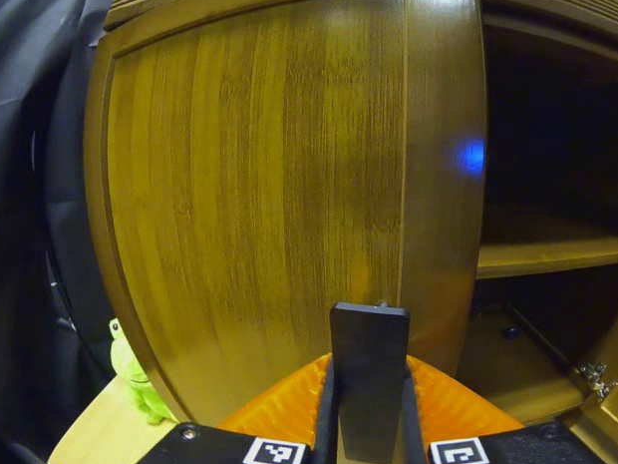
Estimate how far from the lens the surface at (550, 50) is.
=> Seen from the camera, the surface at (550, 50) lies at a depth of 16.8 cm.
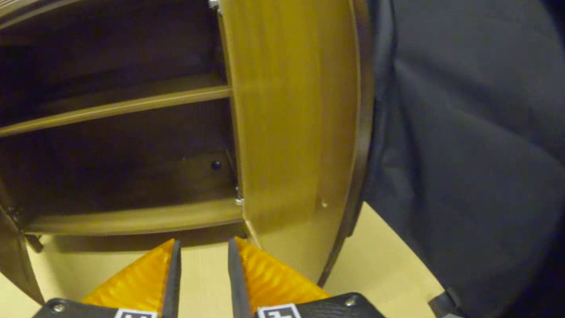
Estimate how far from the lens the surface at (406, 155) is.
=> Seen from the camera, the surface at (406, 155) lies at a depth of 105.8 cm.
